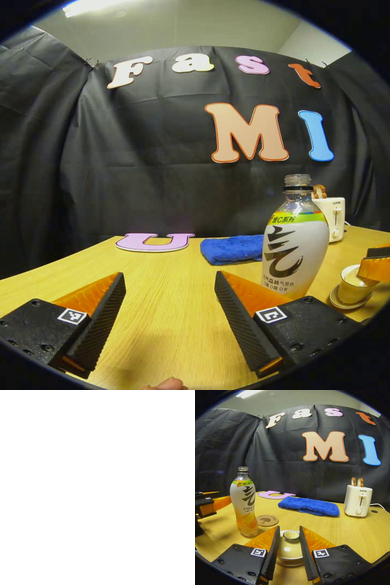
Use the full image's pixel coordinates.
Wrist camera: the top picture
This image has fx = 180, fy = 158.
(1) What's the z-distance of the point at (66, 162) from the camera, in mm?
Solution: Roughly 624 millimeters from the viewpoint.
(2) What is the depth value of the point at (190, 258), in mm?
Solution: 472 millimeters from the camera.
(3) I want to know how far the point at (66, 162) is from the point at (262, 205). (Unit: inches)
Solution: It comes to 36.2 inches.
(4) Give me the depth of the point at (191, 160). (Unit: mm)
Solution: Roughly 745 millimeters.
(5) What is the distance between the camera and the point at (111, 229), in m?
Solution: Depth: 0.708 meters.
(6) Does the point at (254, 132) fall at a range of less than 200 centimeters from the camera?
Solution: Yes.
